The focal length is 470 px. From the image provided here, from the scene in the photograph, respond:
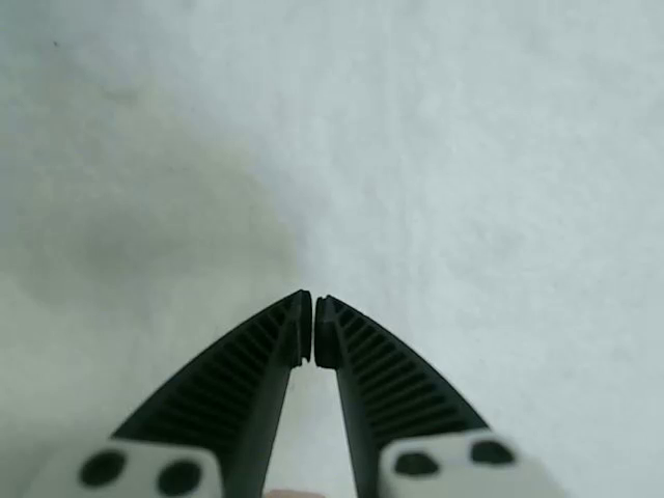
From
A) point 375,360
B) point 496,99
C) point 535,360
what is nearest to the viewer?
point 375,360

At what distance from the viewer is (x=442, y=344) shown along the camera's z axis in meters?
0.147

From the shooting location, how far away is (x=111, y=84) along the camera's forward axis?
0.122 m

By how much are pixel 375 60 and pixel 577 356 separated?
11.0 cm

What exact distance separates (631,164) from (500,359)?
6.8cm

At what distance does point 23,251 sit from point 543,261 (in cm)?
15.0

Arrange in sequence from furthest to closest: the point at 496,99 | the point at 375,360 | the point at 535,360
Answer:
the point at 535,360 → the point at 496,99 → the point at 375,360

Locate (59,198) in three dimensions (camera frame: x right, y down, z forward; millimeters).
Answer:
(-75, -12, 132)

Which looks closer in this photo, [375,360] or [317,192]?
[375,360]

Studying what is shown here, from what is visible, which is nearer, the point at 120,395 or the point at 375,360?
the point at 375,360

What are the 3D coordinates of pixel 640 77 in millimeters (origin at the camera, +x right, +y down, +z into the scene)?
(79, -41, 118)

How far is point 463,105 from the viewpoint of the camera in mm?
121

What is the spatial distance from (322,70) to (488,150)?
0.048 m

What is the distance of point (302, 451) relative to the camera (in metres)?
0.167

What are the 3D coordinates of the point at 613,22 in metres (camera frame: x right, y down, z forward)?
(0.069, -0.053, 0.113)

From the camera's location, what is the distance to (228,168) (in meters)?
0.127

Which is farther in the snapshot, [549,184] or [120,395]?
[120,395]

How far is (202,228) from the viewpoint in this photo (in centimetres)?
13.4

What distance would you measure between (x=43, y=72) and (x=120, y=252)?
5.1 centimetres

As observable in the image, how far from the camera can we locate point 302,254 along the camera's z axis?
136 millimetres

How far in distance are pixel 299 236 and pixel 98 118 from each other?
2.42 inches

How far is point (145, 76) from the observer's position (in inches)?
4.75

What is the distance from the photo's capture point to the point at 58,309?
14.4 centimetres
